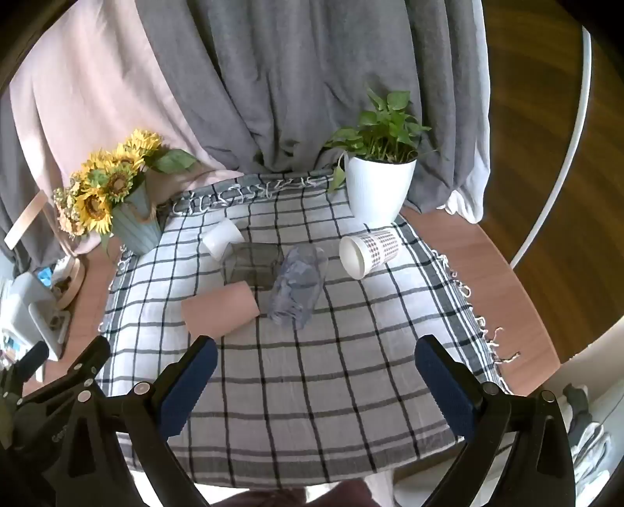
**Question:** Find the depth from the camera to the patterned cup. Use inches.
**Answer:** 14.4 inches

